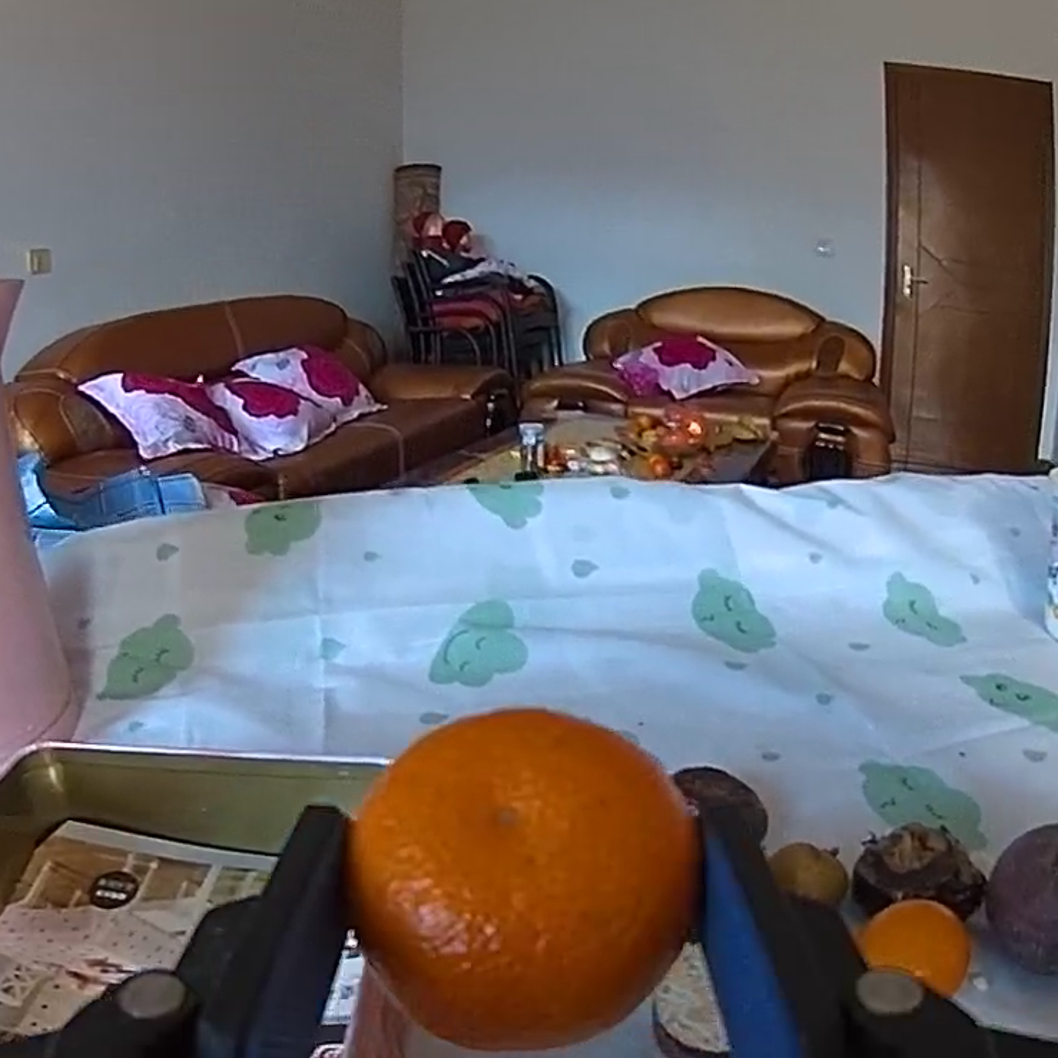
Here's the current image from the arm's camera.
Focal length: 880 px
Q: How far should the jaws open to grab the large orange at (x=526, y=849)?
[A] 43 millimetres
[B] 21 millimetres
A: A
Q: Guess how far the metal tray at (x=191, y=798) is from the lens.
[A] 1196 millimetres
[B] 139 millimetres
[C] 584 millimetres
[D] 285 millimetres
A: D
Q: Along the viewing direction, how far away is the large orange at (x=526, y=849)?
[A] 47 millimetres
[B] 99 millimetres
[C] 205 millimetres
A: B
